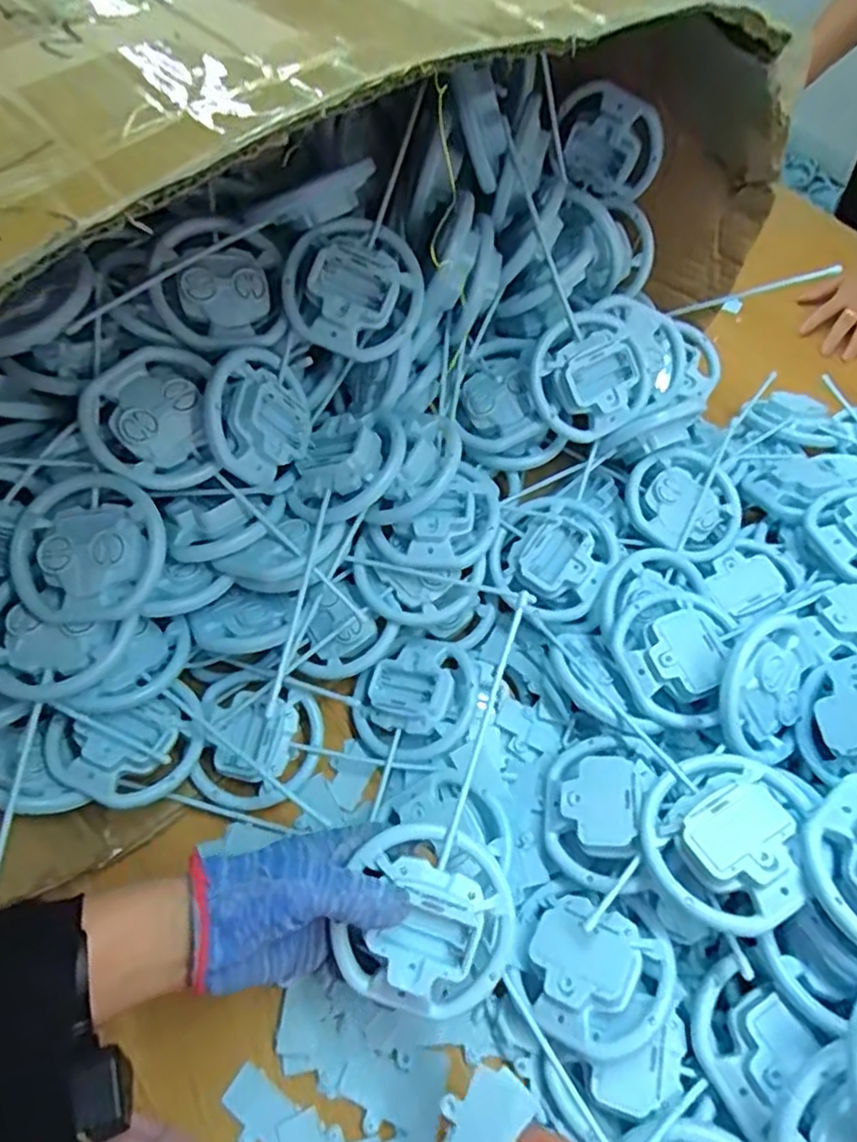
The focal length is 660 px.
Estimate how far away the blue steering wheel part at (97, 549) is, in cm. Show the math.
Edge pixels: (9, 548), (166, 548)
Physical span ≈ 10.3 cm
Span in pixels = 166 - 9 = 157 px
Depth = focal length × physical span / span in pixels = 660 × 10.3 / 157 = 43.3 cm
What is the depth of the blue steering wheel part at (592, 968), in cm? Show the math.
Edge pixels: (600, 902), (599, 1063)
Physical span ≈ 9.9 cm
Span in pixels = √((600 - 599)² + (1063 - 902)²) = 161 px
Depth = focal length × physical span / span in pixels = 660 × 9.9 / 161 = 40.6 cm
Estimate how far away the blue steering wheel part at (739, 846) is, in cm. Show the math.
Edge pixels: (727, 753), (727, 935)
Physical span ≈ 11.0 cm
Span in pixels = 935 - 753 = 182 px
Depth = focal length × physical span / span in pixels = 660 × 11.0 / 182 = 39.9 cm
